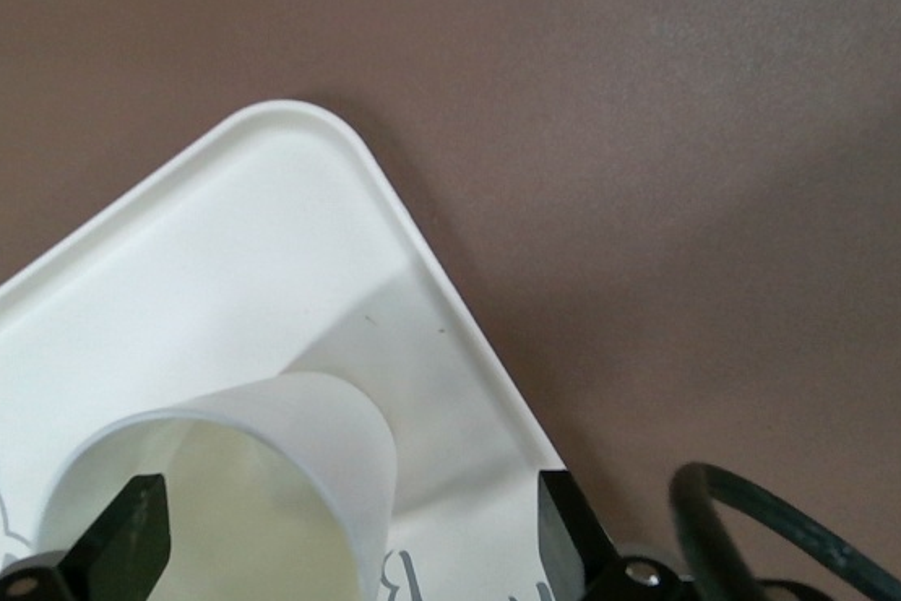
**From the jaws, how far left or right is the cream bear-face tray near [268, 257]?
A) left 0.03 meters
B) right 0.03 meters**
A

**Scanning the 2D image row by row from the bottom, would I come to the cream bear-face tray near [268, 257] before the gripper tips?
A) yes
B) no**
B

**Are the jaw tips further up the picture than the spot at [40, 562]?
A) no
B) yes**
B

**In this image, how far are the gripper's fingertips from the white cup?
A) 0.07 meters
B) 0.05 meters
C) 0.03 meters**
C

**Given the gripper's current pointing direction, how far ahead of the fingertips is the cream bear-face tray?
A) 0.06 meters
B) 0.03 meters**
A

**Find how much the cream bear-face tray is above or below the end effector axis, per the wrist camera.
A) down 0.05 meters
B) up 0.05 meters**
B

